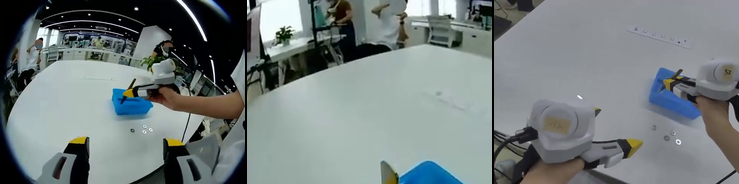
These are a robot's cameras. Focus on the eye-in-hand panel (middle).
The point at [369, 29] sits 359 cm from the camera.
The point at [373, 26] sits 346 cm from the camera.
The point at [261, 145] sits 31 cm from the camera.
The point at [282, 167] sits 25 cm from the camera.
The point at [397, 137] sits 29 cm from the camera.
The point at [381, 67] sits 66 cm from the camera.
